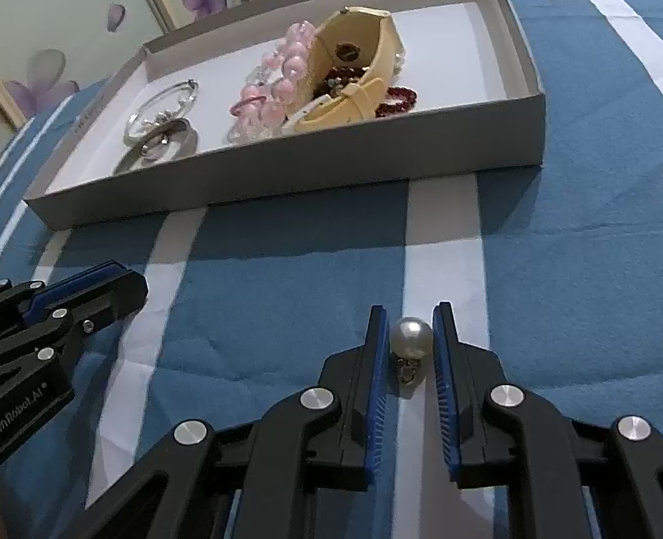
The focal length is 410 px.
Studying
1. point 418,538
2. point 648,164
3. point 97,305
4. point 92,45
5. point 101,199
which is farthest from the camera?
point 92,45

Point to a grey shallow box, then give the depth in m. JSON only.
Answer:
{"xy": [291, 181], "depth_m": 0.175}

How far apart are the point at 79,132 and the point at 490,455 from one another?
0.35 m

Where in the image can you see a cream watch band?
(355, 67)

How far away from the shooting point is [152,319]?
17.6 cm

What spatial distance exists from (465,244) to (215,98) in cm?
21.7

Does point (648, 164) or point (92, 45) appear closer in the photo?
point (648, 164)

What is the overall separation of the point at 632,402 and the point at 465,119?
0.11 meters

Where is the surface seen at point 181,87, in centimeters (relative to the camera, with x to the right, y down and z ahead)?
(-13.1, -14.5, 30.7)

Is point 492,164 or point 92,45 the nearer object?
point 492,164

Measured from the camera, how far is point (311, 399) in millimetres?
82

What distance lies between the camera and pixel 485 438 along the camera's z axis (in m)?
0.07

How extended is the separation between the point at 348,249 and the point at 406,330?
4.8 centimetres

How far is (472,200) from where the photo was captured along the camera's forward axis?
0.15 meters

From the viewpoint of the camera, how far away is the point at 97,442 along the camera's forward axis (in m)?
0.15

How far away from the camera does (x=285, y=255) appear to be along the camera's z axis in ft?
0.55

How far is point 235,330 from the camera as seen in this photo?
0.16 m

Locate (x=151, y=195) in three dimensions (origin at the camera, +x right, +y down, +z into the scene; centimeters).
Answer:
(-9.5, -3.5, 20.0)

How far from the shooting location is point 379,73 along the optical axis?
0.18 meters
